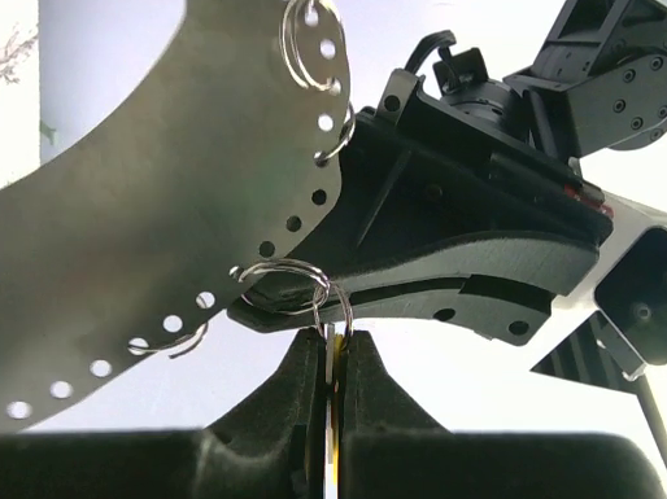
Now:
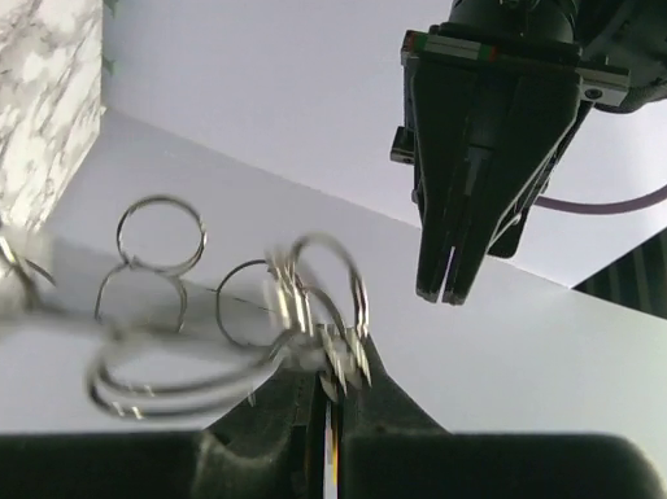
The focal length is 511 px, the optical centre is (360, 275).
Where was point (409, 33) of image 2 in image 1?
moved
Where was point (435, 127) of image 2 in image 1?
moved
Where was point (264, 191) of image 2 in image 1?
hidden
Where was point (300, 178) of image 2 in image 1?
hidden
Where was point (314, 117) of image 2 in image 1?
hidden
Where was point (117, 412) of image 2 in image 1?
out of view
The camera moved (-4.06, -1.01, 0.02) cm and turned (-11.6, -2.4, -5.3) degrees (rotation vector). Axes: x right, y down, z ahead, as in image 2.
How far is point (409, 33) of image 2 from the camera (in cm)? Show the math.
In image 1: it moved, so can't triangulate
Depth by eye ≈ 17.8 cm
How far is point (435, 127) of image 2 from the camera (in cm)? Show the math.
In image 1: it moved, so can't triangulate
Depth by eye ≈ 16.5 cm
